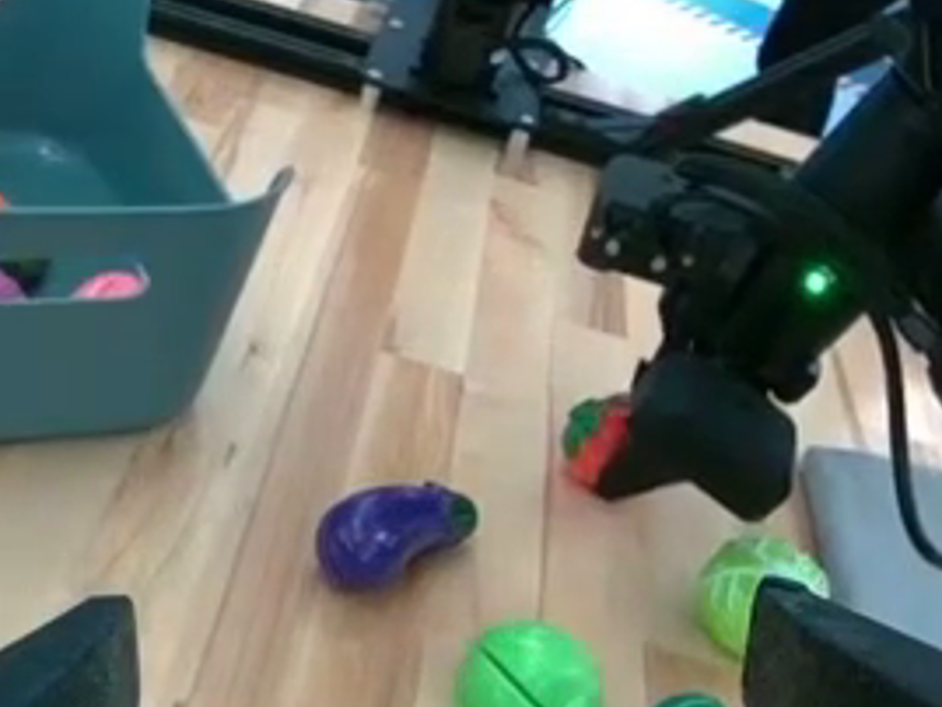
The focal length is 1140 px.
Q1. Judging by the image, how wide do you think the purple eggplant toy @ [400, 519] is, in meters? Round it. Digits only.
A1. 0.03

